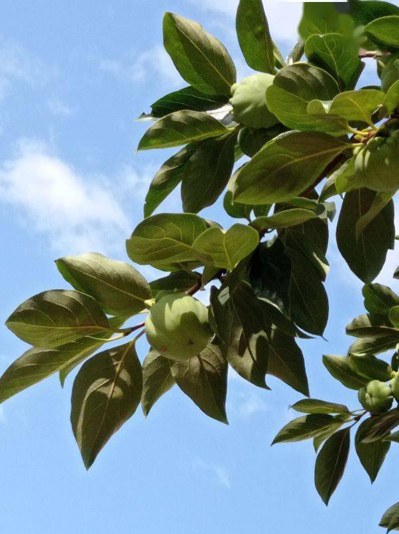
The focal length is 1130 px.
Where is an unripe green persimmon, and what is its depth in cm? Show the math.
Pixel: (178, 326)
Edge pixels: (160, 298), (197, 354)
Apparent size = √((197 − 160)² + (354 − 298)²) = 67 px
True size ≈ 5.5 cm
Depth = focal length × true size ÷ apparent size = 1130 × 5.5 ÷ 67 = 92.8 cm
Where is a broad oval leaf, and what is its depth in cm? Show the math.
Pixel: (104, 398)
Edge pixels: (84, 463), (127, 343)
Apparent size = √((127 − 84)² + (463 − 343)²) = 127 px
True size ≈ 11.3 cm
Depth = focal length × true size ÷ apparent size = 1130 × 11.3 ÷ 127 = 100.5 cm
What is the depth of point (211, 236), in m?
0.893
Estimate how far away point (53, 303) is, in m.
0.963
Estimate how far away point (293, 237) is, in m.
1.042
